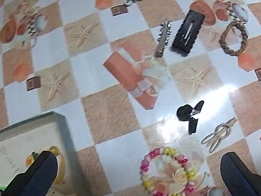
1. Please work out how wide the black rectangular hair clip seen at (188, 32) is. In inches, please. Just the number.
1.1
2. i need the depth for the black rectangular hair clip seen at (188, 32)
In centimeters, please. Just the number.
27.6
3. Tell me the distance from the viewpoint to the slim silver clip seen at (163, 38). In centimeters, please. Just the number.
28.1
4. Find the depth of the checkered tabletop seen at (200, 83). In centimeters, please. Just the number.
26.3
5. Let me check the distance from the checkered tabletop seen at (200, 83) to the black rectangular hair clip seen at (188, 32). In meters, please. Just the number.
0.079
